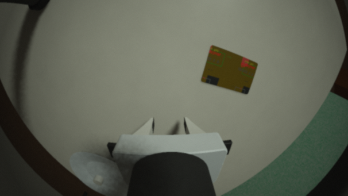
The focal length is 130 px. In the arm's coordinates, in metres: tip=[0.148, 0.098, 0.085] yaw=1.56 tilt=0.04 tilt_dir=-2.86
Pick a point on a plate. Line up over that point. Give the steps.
Plate: pixel (95, 167)
Where the gripper would land: (169, 116)
Error right in the picture ≈ -0.177 m
Error up in the picture ≈ -0.145 m
Picture right, in the arm's axes = (cos(yaw), sin(yaw)) = (cos(1.56), sin(1.56)) = (0.011, 1.000)
Picture up, in the arm's axes = (-sin(yaw), cos(yaw)) = (-1.000, 0.011)
Move = error right × picture right + error up × picture up = -0.177 × (0.011, 1.000) + (-0.145) × (-1.000, 0.011) = (0.143, -0.179) m
Goal = tip + move = (0.148, 0.098) + (0.143, -0.179) = (0.291, -0.081) m
Length of the move = √(0.143² + (-0.179)²) = 0.229 m
Lined up already (within 0.02 m)? 0.229 ≥ 0.02, so no
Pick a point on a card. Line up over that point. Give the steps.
Card: pixel (228, 70)
Where the gripper would land: (169, 116)
Error right in the picture ≈ 0.088 m
Error up in the picture ≈ 0.071 m
Picture right, in the arm's axes = (cos(yaw), sin(yaw)) = (cos(1.56), sin(1.56)) = (0.011, 1.000)
Picture up, in the arm's axes = (-sin(yaw), cos(yaw)) = (-1.000, 0.011)
Move = error right × picture right + error up × picture up = 0.088 × (0.011, 1.000) + 0.071 × (-1.000, 0.011) = (-0.070, 0.089) m
Goal = tip + move = (0.148, 0.098) + (-0.070, 0.089) = (0.078, 0.187) m
Length of the move = √((-0.070)² + 0.089²) = 0.113 m
Lined up already (within 0.02 m)? 0.113 ≥ 0.02, so no
